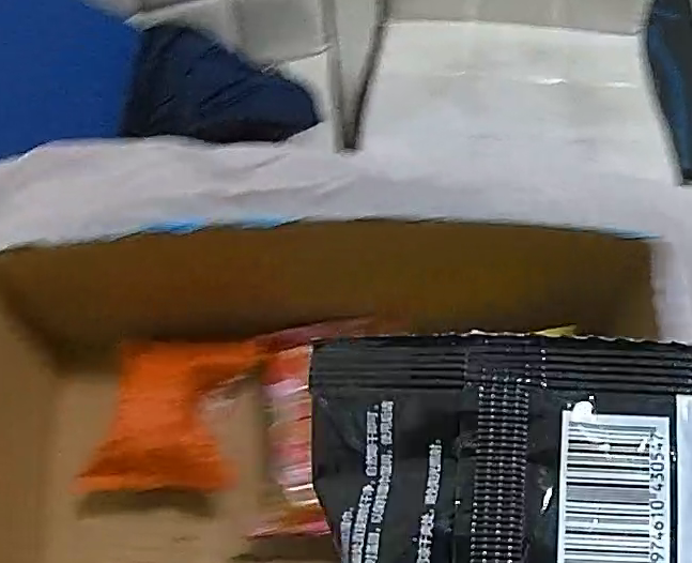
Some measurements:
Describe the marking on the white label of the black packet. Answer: a barcode with digits
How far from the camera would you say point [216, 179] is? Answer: Approximately 0.424 metres.
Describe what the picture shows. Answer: An open cardboard box holds an orange packet and a red and clear packet, with the back of a black packet close to the camera and white and blue surfaces behind.
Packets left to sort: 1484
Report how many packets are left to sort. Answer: 1484 packets
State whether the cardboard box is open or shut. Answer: The cardboard box is open.
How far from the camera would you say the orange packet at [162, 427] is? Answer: The orange packet at [162, 427] sits about 0.293 metres away.
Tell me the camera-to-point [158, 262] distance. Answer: About 0.299 metres.
